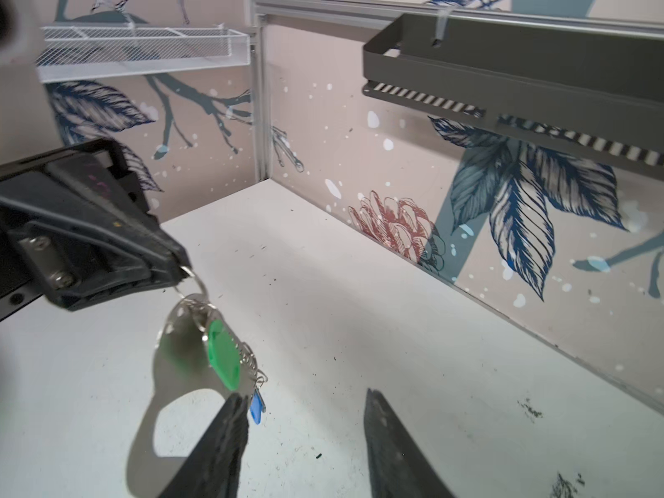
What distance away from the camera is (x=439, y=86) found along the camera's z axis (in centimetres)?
36.9

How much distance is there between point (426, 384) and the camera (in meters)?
0.455

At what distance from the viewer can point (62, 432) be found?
0.334 metres

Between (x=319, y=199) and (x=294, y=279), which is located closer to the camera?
(x=294, y=279)

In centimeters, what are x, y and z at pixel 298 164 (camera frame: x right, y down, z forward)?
(-10.2, -23.2, 81.4)

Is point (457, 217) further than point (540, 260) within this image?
Yes

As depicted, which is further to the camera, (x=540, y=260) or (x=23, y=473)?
(x=540, y=260)

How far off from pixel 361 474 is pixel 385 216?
489 millimetres

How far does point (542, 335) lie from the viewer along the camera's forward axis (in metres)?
0.579

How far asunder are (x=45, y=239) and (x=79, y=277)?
0.075 ft

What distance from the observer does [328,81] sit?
0.645 metres

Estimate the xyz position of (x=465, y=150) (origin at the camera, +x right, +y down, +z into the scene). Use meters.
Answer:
(0.242, -0.171, 0.540)

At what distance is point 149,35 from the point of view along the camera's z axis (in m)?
0.501

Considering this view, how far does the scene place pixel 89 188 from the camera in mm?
117

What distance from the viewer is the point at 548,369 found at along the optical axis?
50.5 cm

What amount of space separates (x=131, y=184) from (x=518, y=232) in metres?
0.595

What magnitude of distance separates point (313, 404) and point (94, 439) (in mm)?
286
